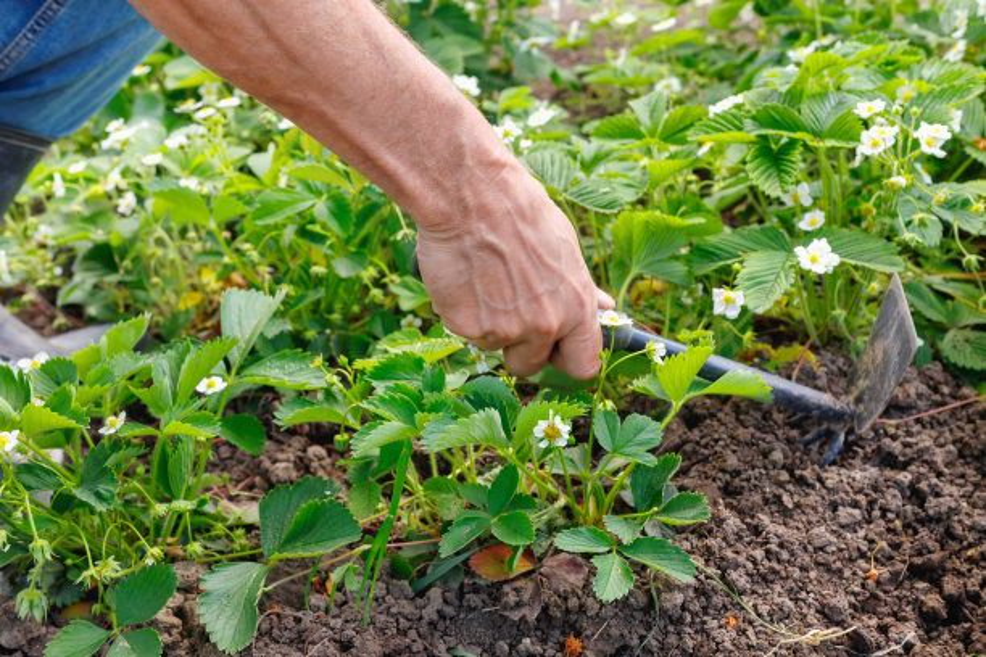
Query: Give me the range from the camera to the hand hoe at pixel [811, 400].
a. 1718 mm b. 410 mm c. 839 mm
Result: c
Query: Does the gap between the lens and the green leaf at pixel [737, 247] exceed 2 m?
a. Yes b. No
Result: b
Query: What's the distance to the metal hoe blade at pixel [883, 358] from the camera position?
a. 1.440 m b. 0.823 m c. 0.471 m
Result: b
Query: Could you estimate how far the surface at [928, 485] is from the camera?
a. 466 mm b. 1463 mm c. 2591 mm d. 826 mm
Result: d
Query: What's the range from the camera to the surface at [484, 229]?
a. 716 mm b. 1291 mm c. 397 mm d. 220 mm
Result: a
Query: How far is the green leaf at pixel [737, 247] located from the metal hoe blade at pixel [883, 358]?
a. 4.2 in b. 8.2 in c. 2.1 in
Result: a
